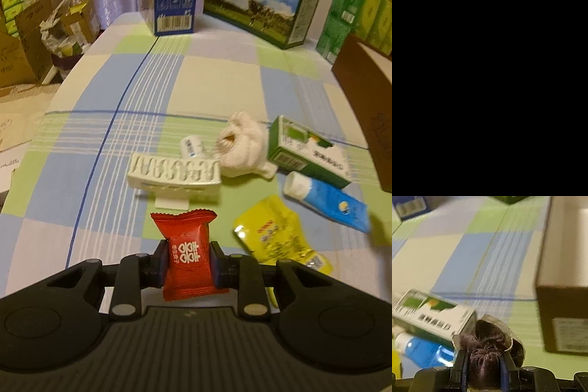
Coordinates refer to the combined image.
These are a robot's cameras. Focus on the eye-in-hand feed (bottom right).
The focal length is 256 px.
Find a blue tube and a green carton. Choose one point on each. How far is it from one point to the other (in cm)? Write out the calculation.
Blue tube: at (426, 350), depth ≈ 32.6 cm
Green carton: at (433, 316), depth ≈ 34.2 cm
Offset across the image ≈ 4.5 cm
Depth offset = 34.2 - 32.6 = 1.6 cm
Straight-line distance = √(offset across the image² + depth offset²) = √(4.5² + 1.6²) = 4.8 cm
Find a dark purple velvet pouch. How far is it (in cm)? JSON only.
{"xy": [485, 350], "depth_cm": 13.4}
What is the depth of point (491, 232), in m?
0.51
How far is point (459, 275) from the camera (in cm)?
44.0
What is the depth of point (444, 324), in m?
0.33
